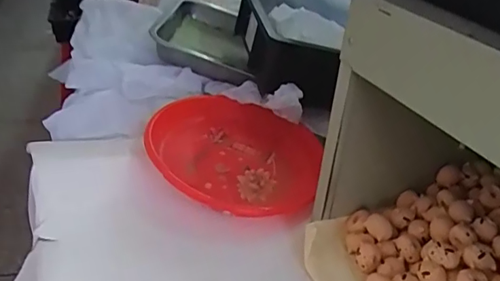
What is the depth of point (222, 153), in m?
0.630
